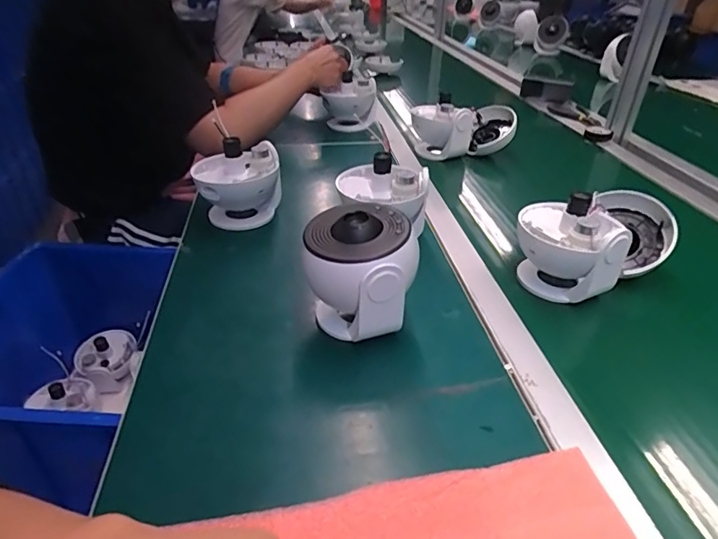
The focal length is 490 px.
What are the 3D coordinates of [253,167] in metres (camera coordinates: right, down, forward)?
(-0.147, -0.141, 0.676)

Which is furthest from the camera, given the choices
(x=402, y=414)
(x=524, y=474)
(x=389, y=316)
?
(x=389, y=316)

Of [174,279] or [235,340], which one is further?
[174,279]

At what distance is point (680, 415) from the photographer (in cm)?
54.7

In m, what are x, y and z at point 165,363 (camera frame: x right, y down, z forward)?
(-0.187, 0.091, 0.468)

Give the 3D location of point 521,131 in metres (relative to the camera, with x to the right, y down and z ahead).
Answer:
(0.424, -0.358, 1.264)

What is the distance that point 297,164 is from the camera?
911mm

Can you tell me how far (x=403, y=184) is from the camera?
0.606 metres

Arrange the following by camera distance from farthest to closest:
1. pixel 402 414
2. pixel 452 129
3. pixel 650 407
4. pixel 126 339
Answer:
pixel 126 339 → pixel 452 129 → pixel 650 407 → pixel 402 414

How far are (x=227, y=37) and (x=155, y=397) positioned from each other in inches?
75.00

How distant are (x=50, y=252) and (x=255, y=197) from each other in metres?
0.530

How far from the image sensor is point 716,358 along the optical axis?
0.549m

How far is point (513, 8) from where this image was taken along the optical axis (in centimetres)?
233.5

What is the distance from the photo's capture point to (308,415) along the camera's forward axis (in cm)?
43.3

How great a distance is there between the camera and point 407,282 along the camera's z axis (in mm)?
470

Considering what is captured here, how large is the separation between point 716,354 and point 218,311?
56.2 cm

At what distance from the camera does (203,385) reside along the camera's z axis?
44.8 centimetres

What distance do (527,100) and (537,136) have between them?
107 millimetres

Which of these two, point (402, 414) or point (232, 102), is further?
point (232, 102)

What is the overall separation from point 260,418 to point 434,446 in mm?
154

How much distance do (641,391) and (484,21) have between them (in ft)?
7.328

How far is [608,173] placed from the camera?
3.518ft

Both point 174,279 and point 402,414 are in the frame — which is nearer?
point 402,414
